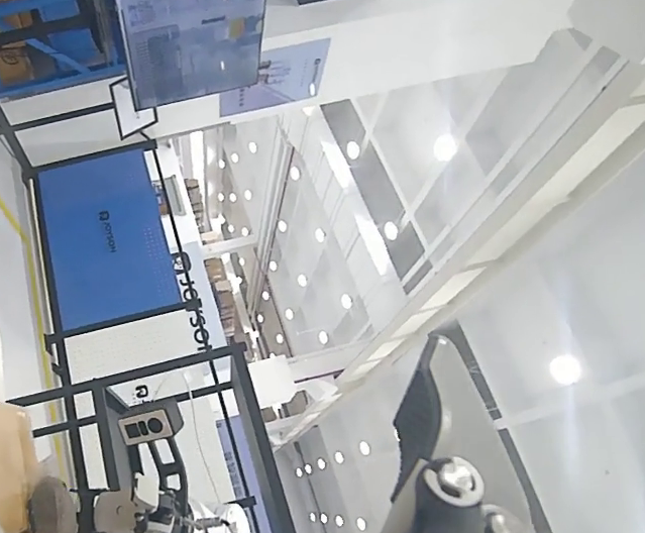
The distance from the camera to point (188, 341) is 3.4 metres.
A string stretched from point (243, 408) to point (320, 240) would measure 5.4 metres.
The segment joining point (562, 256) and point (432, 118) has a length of 1.8 metres.
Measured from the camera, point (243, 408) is 1.1 metres away.
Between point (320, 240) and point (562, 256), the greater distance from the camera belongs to point (320, 240).
